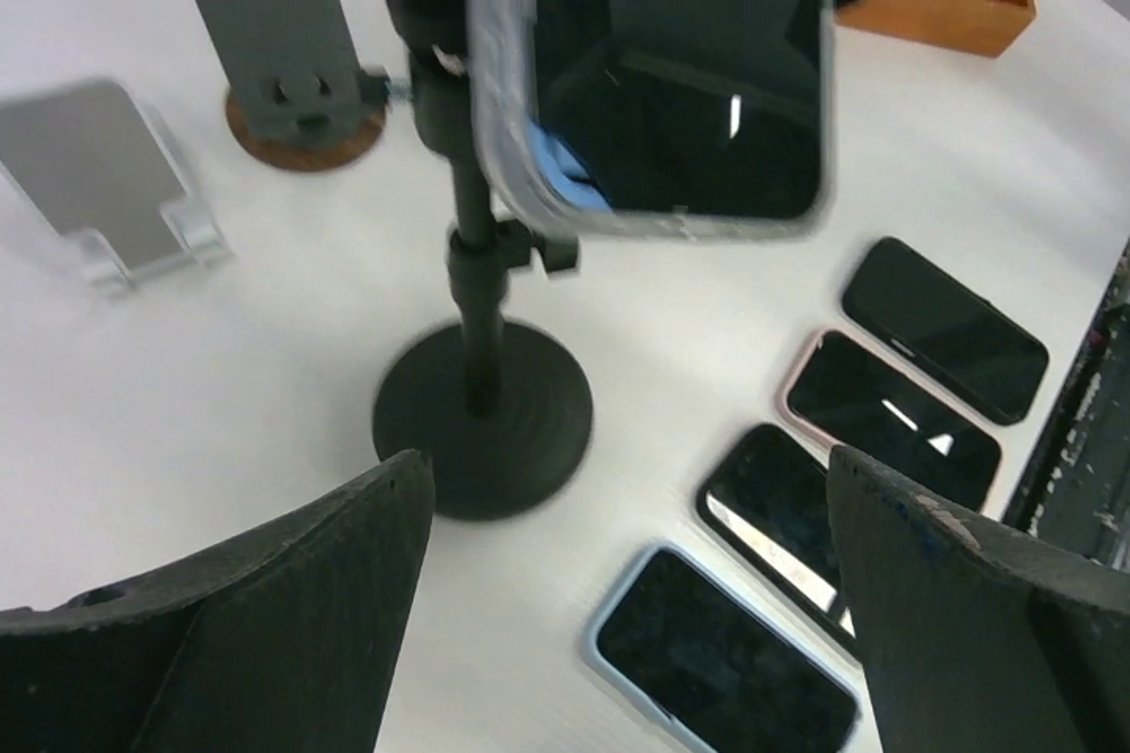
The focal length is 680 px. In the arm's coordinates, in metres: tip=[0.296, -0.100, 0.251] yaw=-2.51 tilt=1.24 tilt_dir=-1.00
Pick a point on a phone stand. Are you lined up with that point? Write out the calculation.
Phone stand: pixel (77, 145)
Going straight down, the gripper lands at: (554, 564)
Offset right in the image ≈ -0.236 m
Offset up in the image ≈ 0.182 m
Image right, in the arm's axes = (cos(yaw), sin(yaw)) = (cos(-2.51), sin(-2.51)) = (-0.807, -0.590)
Image up, in the arm's axes = (-sin(yaw), cos(yaw)) = (0.590, -0.807)
Move = offset right * image right + offset up * image up = -0.236 * (-0.807, -0.590) + 0.182 * (0.590, -0.807) = (0.298, -0.008) m
Target = tip + move = (0.296, -0.100) + (0.298, -0.008) = (0.594, -0.108) m
Distance to move = sqrt(0.298^2 + (-0.008)^2) = 0.298 m
Lined up (within 0.02 m)? 0.298 >= 0.02, so no
